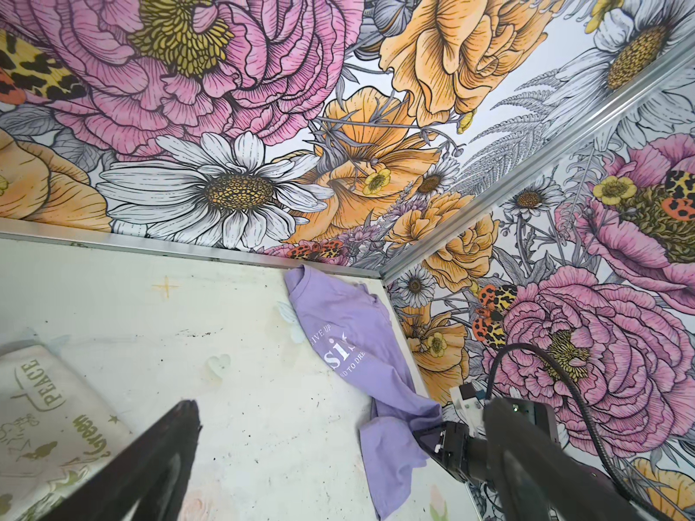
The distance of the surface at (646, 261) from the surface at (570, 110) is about 31.0 cm.
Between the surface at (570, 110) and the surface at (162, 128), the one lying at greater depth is the surface at (570, 110).
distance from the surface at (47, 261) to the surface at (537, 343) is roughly 87.6 cm
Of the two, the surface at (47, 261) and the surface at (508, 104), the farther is the surface at (508, 104).
